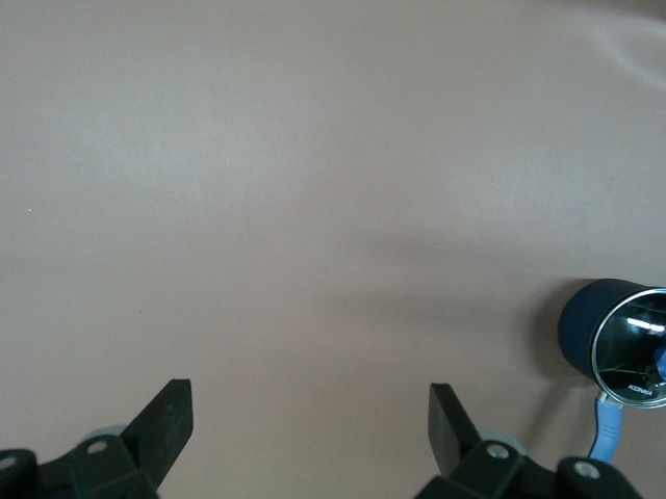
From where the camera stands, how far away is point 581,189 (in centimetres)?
60.0

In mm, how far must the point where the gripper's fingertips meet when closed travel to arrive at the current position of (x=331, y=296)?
439

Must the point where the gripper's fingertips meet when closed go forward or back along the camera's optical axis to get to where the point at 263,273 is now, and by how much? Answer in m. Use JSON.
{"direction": "forward", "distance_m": 0.429}

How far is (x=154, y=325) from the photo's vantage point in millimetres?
596

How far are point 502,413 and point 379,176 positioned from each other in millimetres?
427

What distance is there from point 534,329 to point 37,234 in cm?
75.1

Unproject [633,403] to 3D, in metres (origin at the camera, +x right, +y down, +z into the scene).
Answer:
(0.413, 0.209, 0.556)

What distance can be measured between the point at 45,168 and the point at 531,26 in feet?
2.329

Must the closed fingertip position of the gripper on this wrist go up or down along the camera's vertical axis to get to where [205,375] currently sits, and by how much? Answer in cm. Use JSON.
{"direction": "down", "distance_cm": 12.3}

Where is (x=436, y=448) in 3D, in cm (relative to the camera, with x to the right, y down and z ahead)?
(3.5, 6.7, 13.8)

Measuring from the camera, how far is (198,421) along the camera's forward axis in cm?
62.1

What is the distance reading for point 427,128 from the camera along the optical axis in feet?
1.888

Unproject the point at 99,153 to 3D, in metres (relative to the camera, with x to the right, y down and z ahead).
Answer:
(-0.330, -0.140, 0.557)

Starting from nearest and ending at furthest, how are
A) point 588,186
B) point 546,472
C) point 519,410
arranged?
point 546,472, point 588,186, point 519,410

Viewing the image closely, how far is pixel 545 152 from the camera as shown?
1.933 ft

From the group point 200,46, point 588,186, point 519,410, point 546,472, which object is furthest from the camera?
point 519,410

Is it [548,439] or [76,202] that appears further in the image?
[548,439]

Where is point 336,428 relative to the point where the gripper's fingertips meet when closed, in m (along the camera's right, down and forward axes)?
(0.011, 0.214, 0.470)

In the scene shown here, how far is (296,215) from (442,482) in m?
0.514

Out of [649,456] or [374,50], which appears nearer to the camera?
[374,50]

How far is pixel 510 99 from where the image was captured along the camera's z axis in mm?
576

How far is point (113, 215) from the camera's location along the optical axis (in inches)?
22.45

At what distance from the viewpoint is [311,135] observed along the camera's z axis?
0.569 m

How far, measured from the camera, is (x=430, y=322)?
0.617 m

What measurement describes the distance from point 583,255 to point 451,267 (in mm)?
207

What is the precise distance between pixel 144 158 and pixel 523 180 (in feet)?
1.797

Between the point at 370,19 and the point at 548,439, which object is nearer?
the point at 370,19
